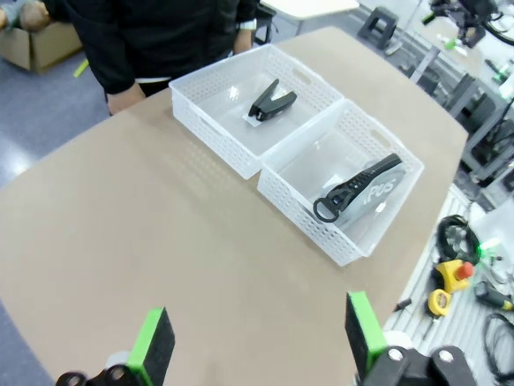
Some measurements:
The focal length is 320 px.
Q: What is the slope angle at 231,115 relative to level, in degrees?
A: 2°
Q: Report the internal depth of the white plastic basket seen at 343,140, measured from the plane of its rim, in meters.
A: 0.072 m
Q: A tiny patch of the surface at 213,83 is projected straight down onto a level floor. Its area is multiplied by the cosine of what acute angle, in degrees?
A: 81°
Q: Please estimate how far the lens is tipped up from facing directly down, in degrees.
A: 37°
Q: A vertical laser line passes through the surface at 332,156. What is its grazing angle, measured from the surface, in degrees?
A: 90°
